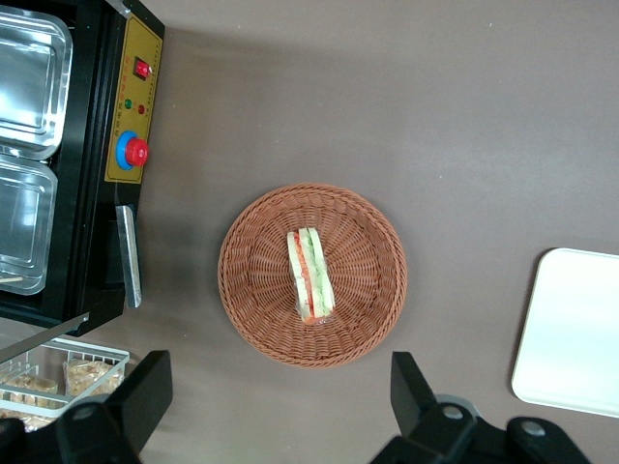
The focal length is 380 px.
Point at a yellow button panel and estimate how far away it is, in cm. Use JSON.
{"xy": [136, 107], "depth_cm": 55.9}
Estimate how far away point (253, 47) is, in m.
0.590
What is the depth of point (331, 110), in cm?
59.2
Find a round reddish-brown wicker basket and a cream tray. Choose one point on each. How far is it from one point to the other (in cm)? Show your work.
Round reddish-brown wicker basket: at (252, 291), depth ≈ 63.7 cm
Cream tray: at (571, 330), depth ≈ 60.0 cm
Offset across the image ≈ 52.1 cm
Depth offset = 63.7 − 60.0 = 3.7 cm
Distance = √(offset across the image² + depth offset²) = √(52.1² + 3.7²) = 52.2 cm
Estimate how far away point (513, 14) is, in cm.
54.9
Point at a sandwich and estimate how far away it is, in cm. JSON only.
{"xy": [309, 275], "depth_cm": 54.0}
